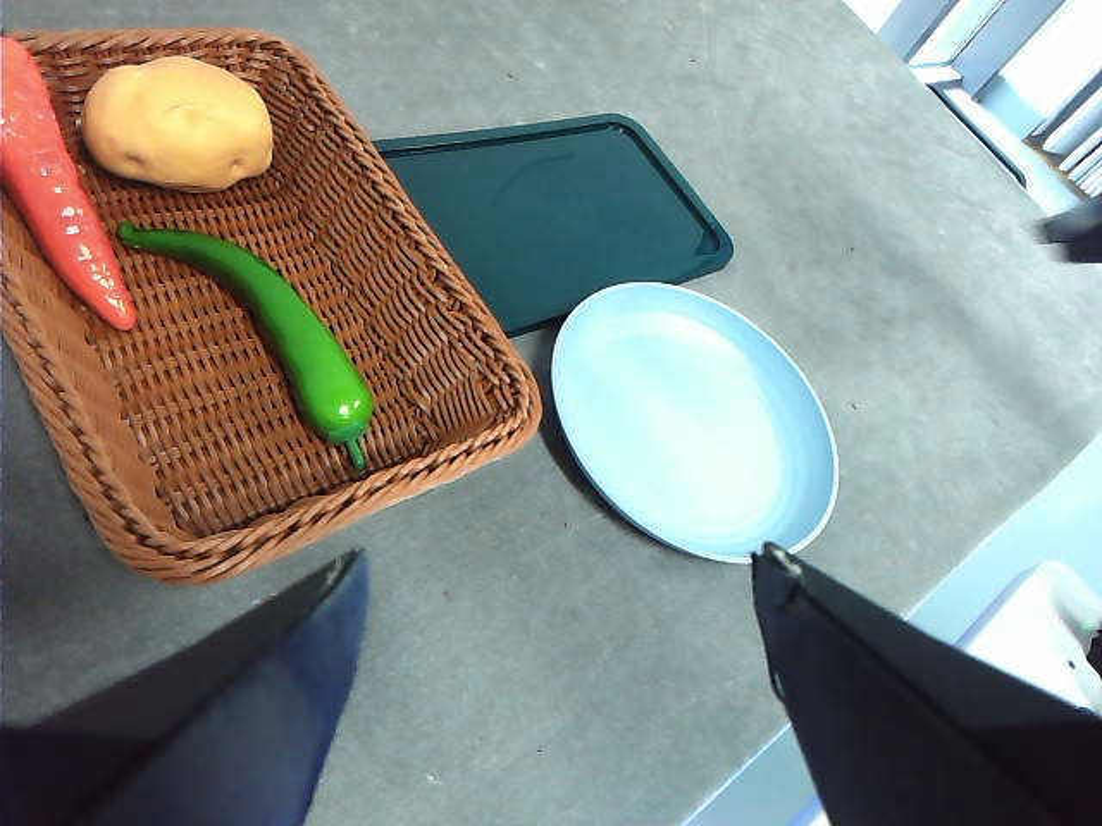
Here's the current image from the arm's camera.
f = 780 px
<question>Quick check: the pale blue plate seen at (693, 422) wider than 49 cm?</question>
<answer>no</answer>
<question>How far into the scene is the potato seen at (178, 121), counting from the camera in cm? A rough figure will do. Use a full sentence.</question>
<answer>From where the picture was taken, the potato seen at (178, 121) is about 39 cm away.</answer>
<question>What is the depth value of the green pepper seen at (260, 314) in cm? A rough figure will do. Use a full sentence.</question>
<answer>The depth of the green pepper seen at (260, 314) is 39 cm.</answer>
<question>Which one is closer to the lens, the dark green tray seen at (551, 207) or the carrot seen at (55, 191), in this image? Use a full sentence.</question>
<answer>In the depth comparison of the dark green tray seen at (551, 207) and the carrot seen at (55, 191), the closer one is the carrot.</answer>
